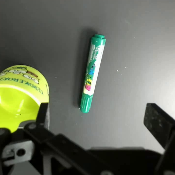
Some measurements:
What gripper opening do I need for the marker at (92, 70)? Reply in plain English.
1.8 cm, roughly.

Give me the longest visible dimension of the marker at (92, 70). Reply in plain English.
It's about 11.9 cm long.

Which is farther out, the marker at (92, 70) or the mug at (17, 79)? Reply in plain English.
The more distant is the marker.

